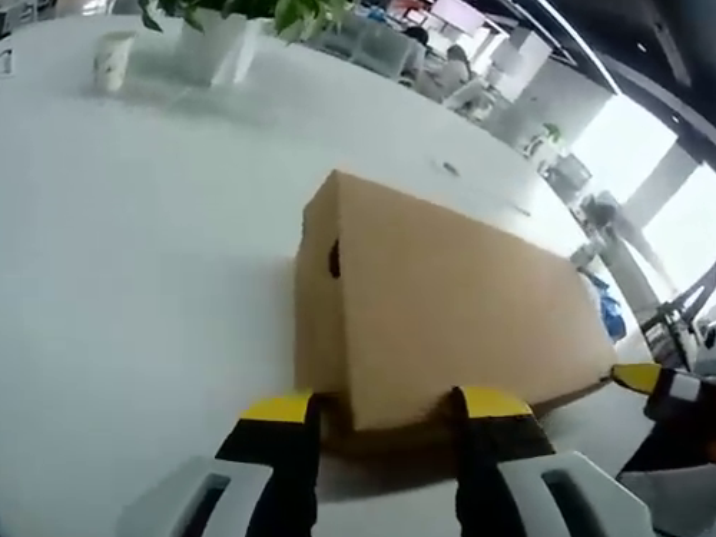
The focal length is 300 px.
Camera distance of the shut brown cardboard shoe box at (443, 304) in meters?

0.148 m

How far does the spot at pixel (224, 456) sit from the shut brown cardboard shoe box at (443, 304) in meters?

0.120 m

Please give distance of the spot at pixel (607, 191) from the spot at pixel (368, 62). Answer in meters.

4.099 m

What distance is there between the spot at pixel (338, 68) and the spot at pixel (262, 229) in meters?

0.735 m

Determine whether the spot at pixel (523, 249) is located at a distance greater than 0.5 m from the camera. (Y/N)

N

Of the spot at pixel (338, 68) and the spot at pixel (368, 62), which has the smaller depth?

The spot at pixel (338, 68)

